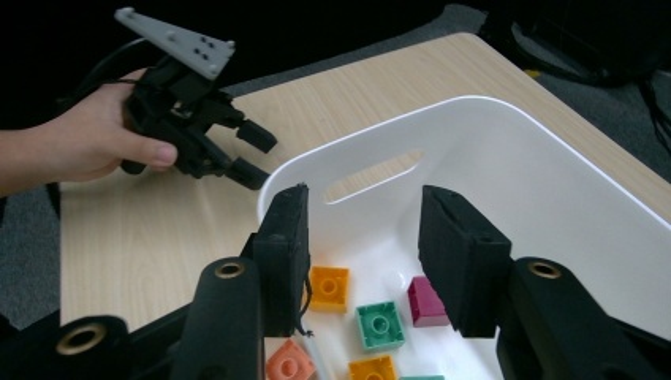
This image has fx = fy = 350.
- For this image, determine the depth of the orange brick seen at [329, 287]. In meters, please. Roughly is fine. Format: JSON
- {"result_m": 0.28}
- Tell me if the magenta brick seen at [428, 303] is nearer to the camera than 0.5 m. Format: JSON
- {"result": true}
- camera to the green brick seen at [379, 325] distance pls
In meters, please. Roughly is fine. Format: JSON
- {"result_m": 0.27}
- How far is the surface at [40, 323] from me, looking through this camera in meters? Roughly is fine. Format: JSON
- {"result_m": 0.37}
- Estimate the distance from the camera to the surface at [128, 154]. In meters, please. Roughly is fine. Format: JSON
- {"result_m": 0.28}
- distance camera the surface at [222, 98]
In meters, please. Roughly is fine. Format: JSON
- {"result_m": 0.34}
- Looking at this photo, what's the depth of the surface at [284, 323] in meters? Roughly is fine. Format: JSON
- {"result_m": 0.07}
